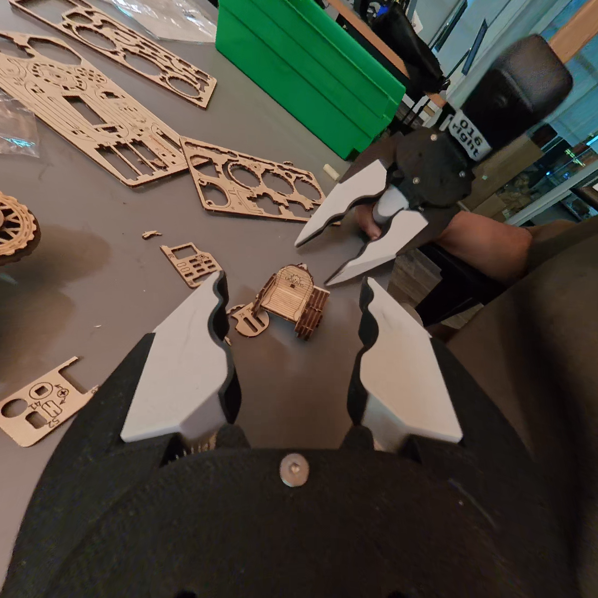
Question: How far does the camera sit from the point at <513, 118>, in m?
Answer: 0.153 m

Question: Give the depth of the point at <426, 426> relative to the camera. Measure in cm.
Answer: 6.2 cm

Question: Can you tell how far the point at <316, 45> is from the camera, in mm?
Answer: 333 mm

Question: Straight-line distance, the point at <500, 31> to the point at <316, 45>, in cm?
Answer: 673.5 cm

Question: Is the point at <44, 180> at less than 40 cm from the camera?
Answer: yes

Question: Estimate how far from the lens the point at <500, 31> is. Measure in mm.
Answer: 4290 mm

